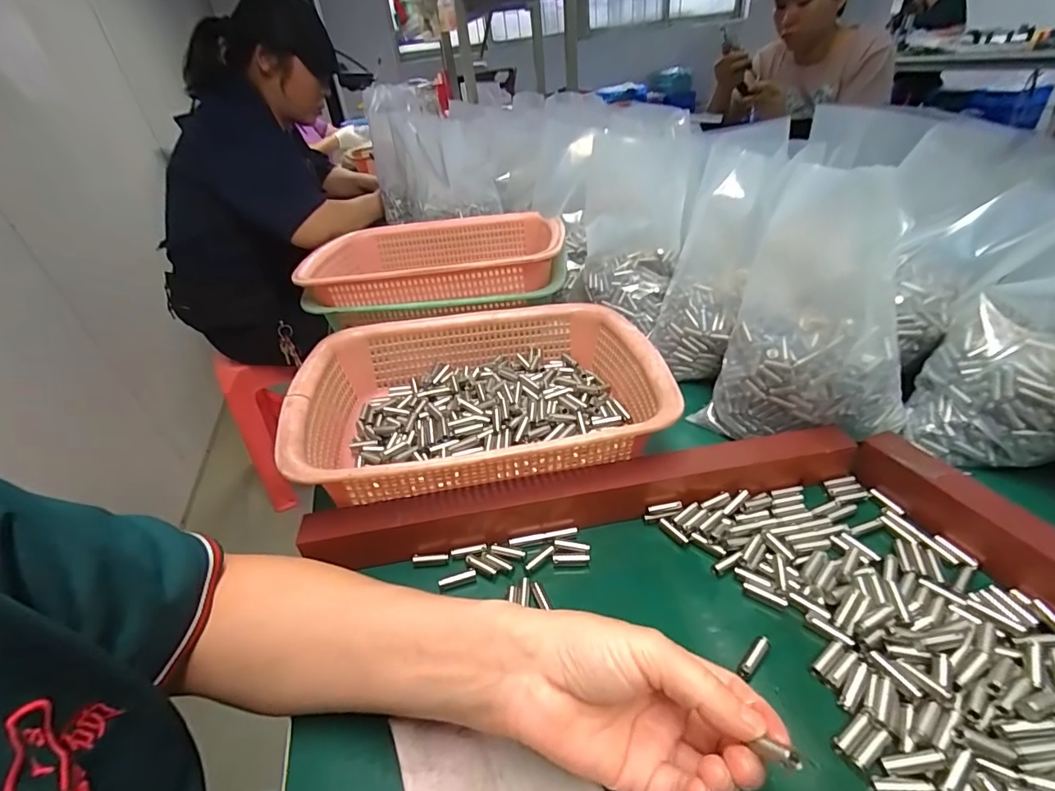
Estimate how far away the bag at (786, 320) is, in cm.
36.3
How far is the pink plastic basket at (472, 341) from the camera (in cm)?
41.5
